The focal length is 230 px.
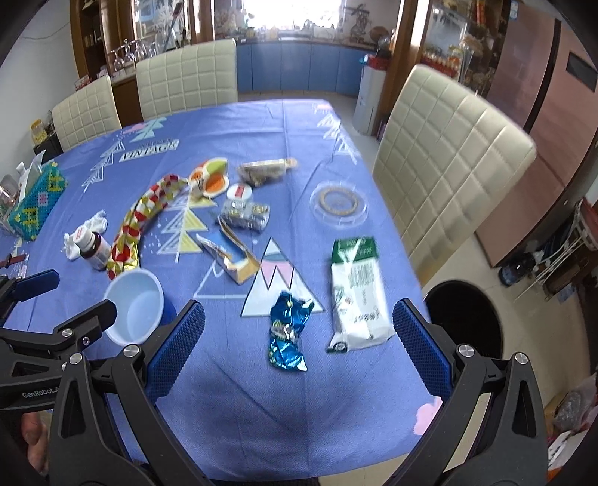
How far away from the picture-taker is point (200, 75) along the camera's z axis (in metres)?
0.601

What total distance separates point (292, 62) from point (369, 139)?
5.117ft

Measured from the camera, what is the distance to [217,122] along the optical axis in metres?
0.504

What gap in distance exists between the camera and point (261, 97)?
2.563 meters

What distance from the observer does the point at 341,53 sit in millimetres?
2227

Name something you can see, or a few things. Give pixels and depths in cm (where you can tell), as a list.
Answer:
- black bin [464,321]: 38.9 cm
- green-white packet [358,288]: 23.3 cm
- torn blue-gold box [230,257]: 25.3 cm
- blue foil wrapper [289,330]: 20.6 cm
- small jar [239,197]: 33.1 cm
- clear round lid [338,202]

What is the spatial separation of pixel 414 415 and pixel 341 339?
0.432 ft

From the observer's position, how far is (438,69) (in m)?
1.076

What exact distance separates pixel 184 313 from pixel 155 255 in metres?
0.239

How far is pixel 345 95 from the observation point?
2758mm

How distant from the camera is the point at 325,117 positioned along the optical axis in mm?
531

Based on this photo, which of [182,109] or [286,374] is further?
[182,109]

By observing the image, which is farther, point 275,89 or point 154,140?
point 275,89

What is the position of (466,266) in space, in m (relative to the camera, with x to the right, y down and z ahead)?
(1.084, 0.171, 1.194)

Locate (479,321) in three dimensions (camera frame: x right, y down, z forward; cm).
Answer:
(37.7, 16.9, 34.7)

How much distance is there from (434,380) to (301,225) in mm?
268

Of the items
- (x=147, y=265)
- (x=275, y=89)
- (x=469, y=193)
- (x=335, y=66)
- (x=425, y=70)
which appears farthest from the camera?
(x=275, y=89)

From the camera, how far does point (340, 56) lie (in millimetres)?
2264
